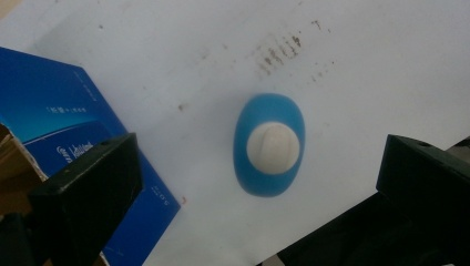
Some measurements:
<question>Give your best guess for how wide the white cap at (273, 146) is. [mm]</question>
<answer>31 millimeters</answer>
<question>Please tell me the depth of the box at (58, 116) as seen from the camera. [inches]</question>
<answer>9 inches</answer>
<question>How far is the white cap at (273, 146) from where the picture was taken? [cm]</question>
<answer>14 centimeters</answer>
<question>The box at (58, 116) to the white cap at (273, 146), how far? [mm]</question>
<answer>224 millimeters</answer>
